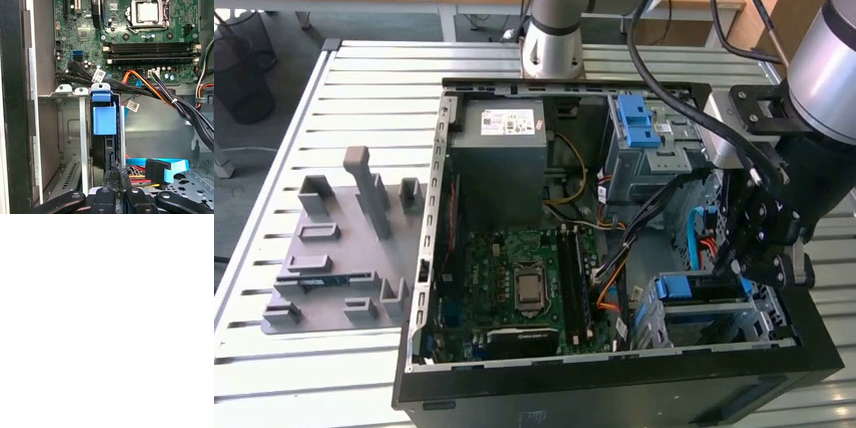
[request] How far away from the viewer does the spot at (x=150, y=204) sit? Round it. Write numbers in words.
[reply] nine centimetres
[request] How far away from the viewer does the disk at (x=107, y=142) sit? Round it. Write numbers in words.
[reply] seventeen centimetres
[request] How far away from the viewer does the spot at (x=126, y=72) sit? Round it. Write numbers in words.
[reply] twenty-seven centimetres
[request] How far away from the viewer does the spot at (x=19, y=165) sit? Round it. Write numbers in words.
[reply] fifteen centimetres
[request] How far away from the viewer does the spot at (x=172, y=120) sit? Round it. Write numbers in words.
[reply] thirty-two centimetres
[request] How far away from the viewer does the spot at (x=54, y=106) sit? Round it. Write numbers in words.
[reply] thirty centimetres
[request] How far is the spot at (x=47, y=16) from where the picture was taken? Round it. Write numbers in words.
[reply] twenty-six centimetres
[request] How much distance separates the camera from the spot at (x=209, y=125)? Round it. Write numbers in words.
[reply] twenty-three centimetres
